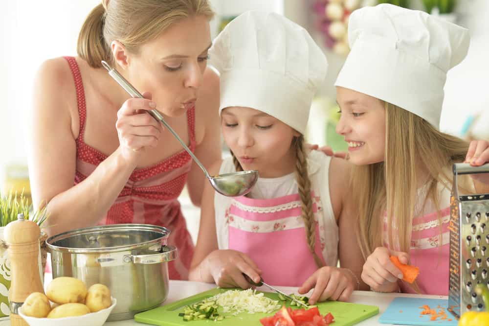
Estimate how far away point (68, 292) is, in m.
1.690
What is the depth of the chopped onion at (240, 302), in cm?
184.4
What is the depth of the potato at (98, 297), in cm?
169.7
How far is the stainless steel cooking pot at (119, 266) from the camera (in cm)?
177.1
